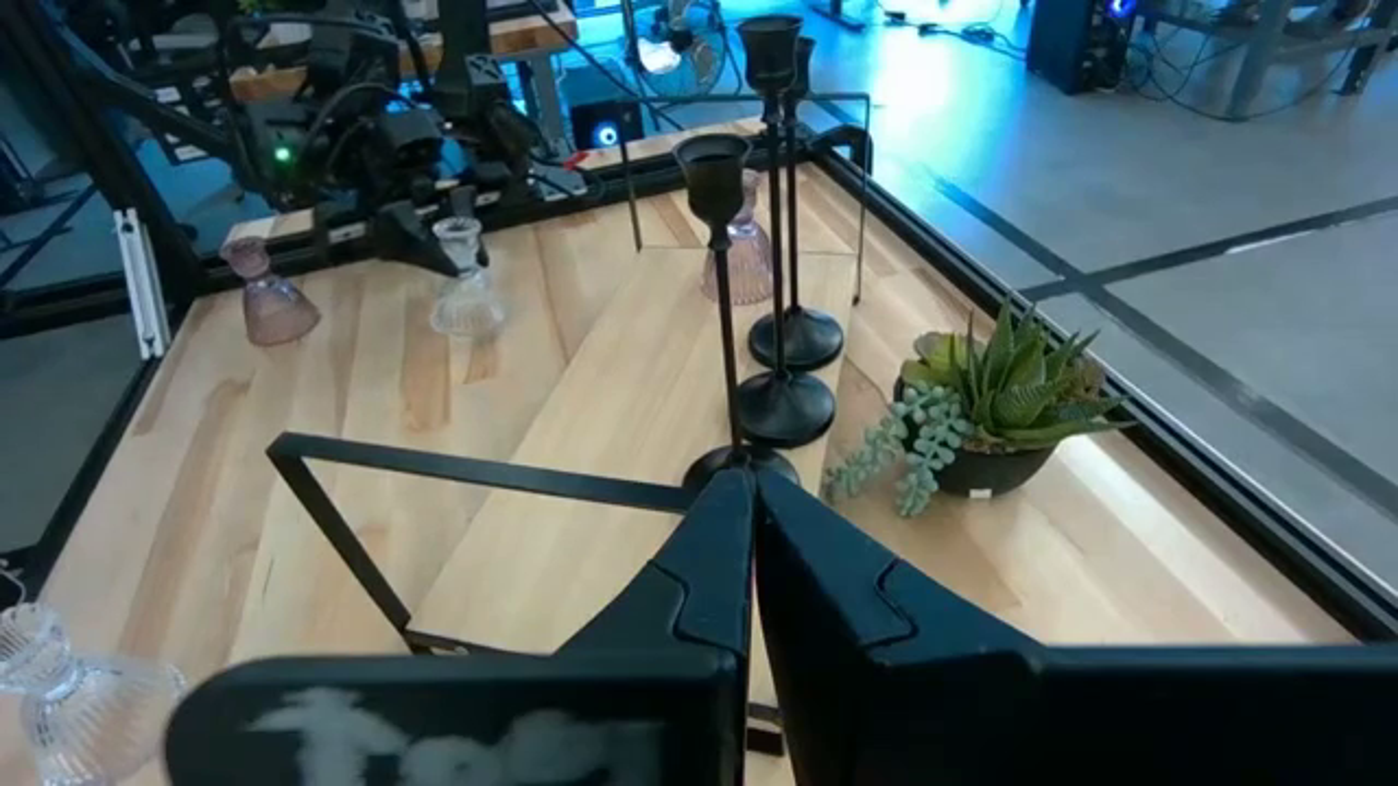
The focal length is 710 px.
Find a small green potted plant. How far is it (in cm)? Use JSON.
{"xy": [997, 396], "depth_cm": 39.2}
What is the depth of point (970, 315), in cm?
59.3
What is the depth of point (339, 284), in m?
0.76
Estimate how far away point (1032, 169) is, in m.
2.67
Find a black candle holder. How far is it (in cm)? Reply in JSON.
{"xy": [711, 156], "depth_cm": 35.9}
